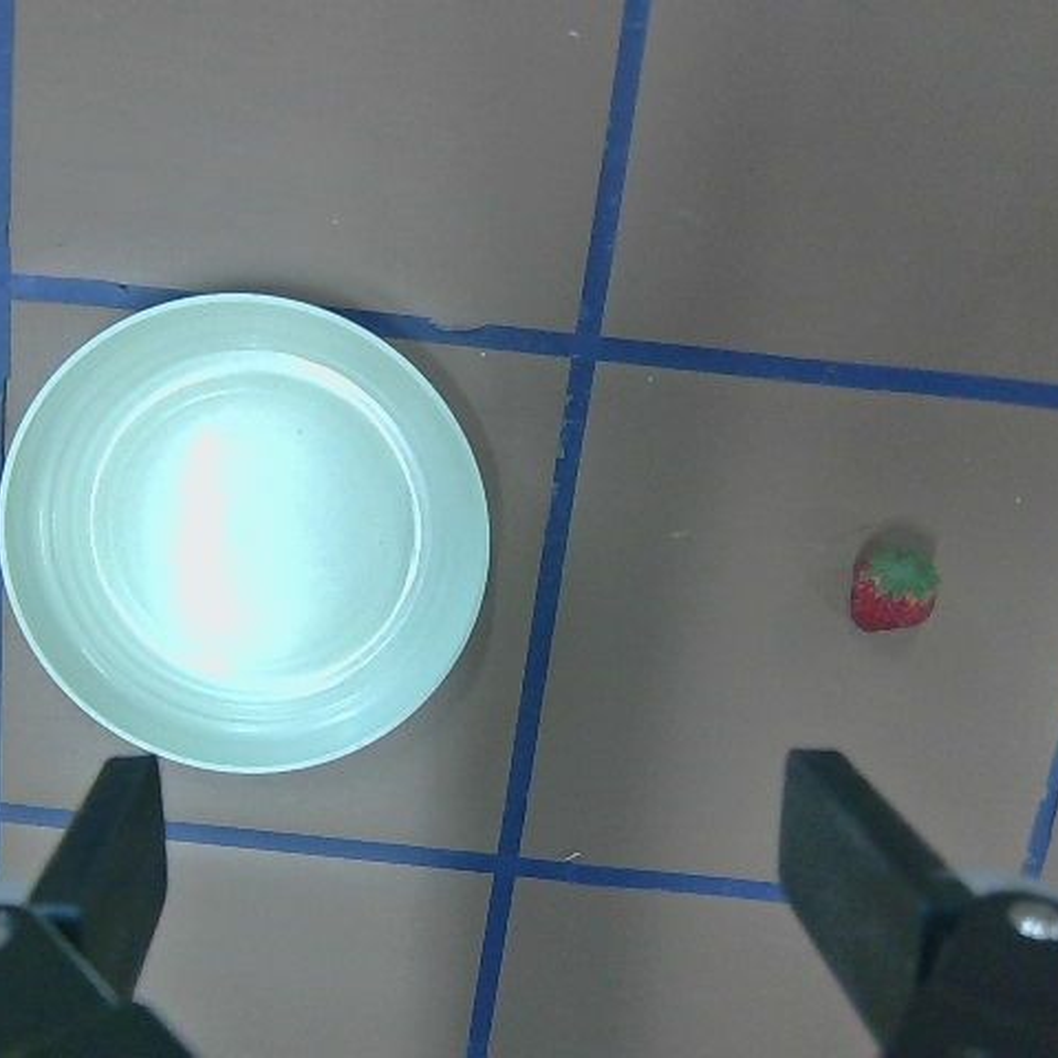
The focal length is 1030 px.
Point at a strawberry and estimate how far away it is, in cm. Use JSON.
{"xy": [895, 583], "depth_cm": 41.1}
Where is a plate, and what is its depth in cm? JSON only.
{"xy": [243, 530], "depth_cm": 43.1}
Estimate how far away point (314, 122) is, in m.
0.398
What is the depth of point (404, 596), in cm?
43.3
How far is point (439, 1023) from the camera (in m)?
0.497
